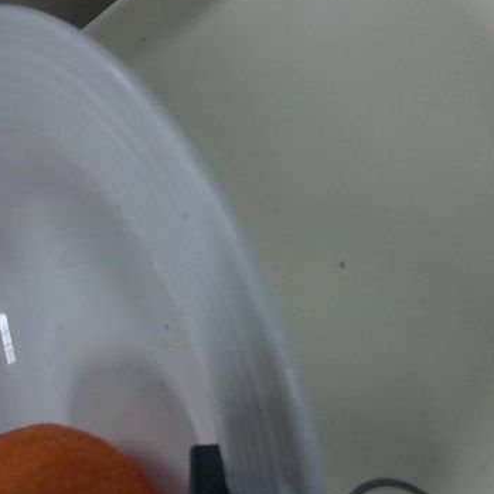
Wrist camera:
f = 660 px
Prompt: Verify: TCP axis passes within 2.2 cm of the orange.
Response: no

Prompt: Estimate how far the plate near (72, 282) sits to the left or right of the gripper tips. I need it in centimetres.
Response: left: 5.0 cm

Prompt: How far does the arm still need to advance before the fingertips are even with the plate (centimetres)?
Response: 5.0 cm

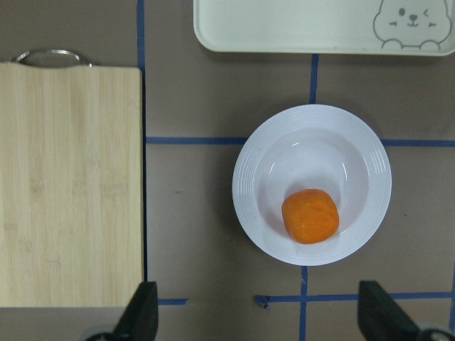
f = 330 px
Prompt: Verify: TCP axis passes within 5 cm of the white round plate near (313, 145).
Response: no

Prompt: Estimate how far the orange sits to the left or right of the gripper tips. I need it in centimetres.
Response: right: 8.7 cm

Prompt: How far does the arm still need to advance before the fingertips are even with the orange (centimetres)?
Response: 26.2 cm

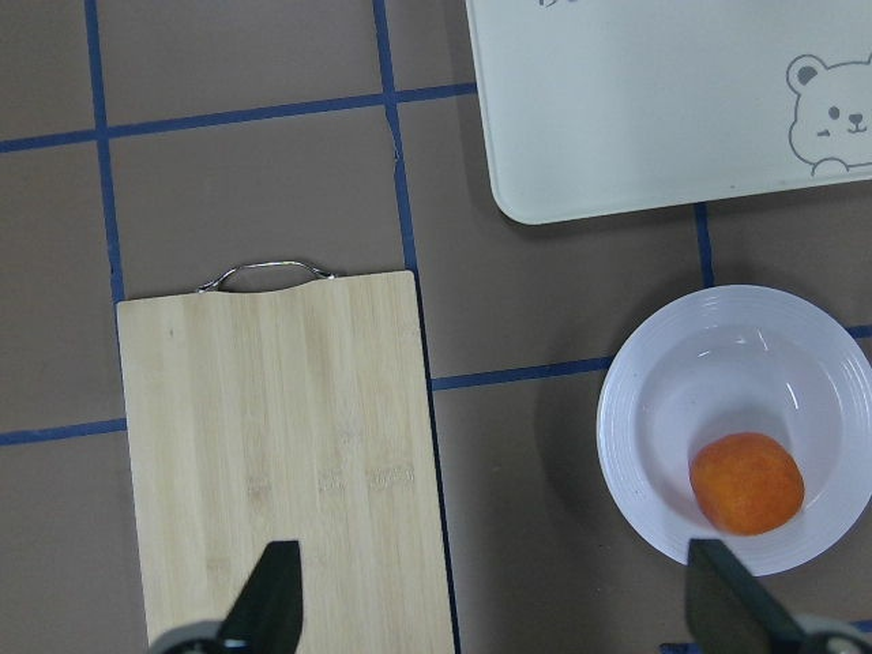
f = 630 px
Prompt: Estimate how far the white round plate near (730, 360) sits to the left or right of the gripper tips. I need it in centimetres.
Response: right: 21.7 cm

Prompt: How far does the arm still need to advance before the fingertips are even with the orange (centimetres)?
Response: 28.2 cm

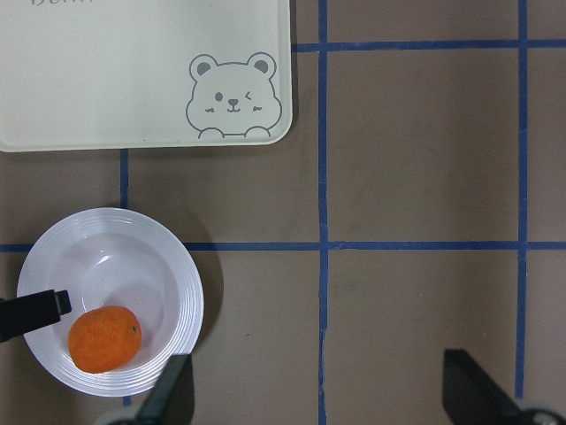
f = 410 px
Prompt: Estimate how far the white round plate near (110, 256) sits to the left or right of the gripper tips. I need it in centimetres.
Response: left: 22.4 cm

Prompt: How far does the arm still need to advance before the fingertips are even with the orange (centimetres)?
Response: 27.2 cm

